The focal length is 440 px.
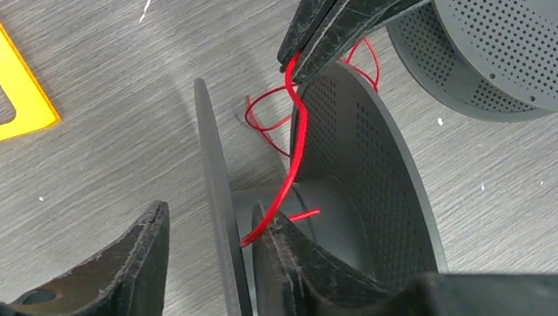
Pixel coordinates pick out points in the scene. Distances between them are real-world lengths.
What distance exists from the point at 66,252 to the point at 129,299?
0.886 ft

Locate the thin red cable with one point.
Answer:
[300, 136]

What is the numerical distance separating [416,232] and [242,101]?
0.671 feet

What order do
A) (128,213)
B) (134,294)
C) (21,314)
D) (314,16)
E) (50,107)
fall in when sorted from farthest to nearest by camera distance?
(128,213), (50,107), (314,16), (134,294), (21,314)

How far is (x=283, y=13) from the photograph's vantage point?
1.102 ft

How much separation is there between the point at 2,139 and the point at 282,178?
0.201 meters

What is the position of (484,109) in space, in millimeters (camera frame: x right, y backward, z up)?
(156, -359, 37)

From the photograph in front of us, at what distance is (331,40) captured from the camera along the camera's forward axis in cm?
13.8

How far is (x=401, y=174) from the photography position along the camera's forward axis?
15.4 centimetres

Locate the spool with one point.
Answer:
(364, 167)

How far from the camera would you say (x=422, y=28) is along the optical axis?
343 millimetres

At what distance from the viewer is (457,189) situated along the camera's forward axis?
362 millimetres

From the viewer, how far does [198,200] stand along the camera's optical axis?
32.3 centimetres

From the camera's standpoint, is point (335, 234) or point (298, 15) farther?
point (335, 234)

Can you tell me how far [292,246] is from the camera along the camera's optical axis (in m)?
0.102

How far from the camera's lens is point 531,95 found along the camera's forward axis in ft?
0.981

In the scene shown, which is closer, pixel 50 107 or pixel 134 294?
pixel 134 294

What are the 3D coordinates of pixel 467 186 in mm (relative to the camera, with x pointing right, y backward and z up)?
(145, -363, -22)

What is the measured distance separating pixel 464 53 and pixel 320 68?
180mm
